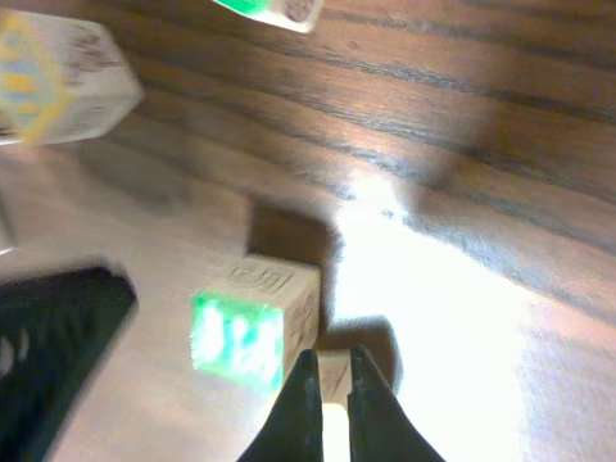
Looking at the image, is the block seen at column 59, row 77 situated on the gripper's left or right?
I'd say left.
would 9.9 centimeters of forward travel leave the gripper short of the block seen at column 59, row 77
no
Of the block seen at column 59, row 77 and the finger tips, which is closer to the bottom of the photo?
The finger tips are closer to the bottom edge than the block seen at column 59, row 77.
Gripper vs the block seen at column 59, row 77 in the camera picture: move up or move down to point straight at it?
Nudge it up.
